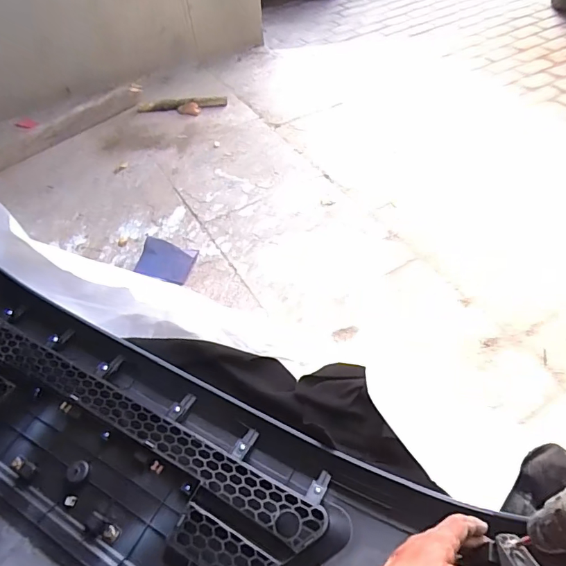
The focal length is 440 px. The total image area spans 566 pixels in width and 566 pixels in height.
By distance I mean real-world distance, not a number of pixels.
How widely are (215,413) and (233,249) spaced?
437mm

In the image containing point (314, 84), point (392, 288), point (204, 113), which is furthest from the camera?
point (314, 84)

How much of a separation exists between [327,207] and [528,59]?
1.751 m

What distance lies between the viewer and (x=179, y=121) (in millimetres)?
1526

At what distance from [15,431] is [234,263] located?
1.813 ft

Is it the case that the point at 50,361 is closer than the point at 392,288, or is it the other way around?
the point at 50,361

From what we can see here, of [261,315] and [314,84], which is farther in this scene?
[314,84]

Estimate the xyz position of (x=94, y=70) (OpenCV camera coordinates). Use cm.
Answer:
(-72.2, -81.5, 167.4)

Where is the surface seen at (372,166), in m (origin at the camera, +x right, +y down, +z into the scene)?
(0.268, -0.349, 1.302)

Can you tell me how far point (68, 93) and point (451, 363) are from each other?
1669 mm

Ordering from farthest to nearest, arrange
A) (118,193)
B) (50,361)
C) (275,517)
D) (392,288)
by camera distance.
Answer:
(118,193) > (392,288) > (50,361) > (275,517)

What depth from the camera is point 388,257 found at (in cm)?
106.6

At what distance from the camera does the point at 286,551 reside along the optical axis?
2.048 ft

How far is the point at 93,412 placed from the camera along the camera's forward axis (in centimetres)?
78.2

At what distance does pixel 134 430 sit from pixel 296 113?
4.042 ft

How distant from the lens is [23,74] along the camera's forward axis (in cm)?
155.3

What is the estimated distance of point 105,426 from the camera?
772 mm

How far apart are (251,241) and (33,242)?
1.758 feet

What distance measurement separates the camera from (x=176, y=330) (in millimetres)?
929

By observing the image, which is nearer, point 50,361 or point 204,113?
point 50,361

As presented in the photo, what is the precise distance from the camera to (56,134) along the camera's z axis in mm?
1437

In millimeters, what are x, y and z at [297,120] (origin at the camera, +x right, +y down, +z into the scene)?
(52, -565, 1516)

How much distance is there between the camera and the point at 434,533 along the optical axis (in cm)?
45.2
